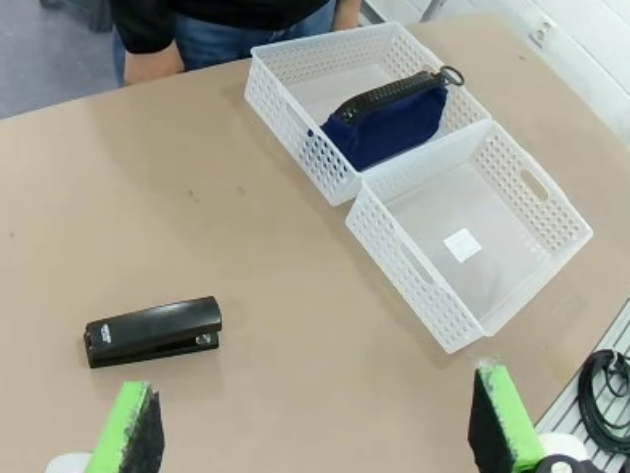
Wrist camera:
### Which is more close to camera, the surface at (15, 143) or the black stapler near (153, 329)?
black stapler near (153, 329)

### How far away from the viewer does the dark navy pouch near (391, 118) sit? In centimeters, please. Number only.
70.5

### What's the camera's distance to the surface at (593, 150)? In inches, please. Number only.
40.4

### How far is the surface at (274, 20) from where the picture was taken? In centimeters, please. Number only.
77.7

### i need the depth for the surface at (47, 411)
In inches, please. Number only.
16.9

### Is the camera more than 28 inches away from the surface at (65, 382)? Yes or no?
no

